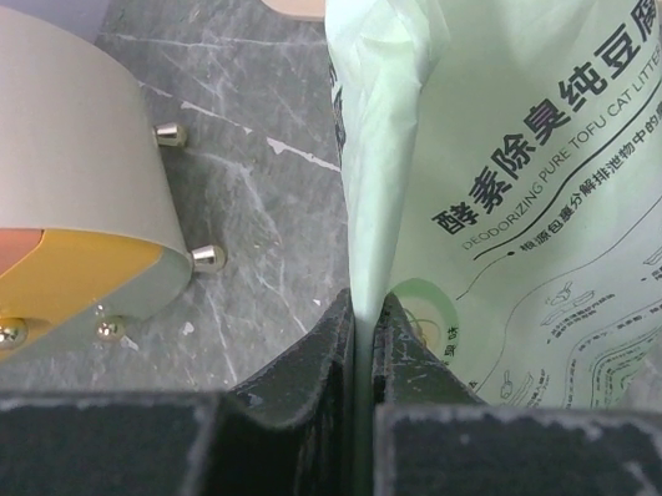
How far off is the spot at 18,263 from whoever took this picture?
A. 0.191m
B. 0.331m
B. 0.331m
Tell me the distance from the viewpoint to the spot at 337,322.
A. 0.115m
B. 0.185m
A. 0.115m
How far off is the spot at 332,269 from whoever took this picture?
A. 0.903m
B. 0.194m
C. 1.947m
D. 0.418m
D. 0.418m
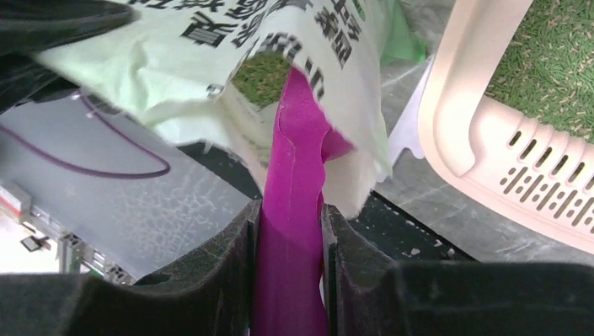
How far off is the spot at 329,19 from whoever took this picture?
A. 0.105m
B. 0.220m
C. 0.073m
D. 0.152m
D. 0.152m
Tell me the distance from the viewpoint to the spot at 467,11.
A. 0.227m
B. 0.371m
A. 0.227m
How far off is the spot at 301,133 from whoever took this picture?
A. 0.257m
B. 0.152m
B. 0.152m
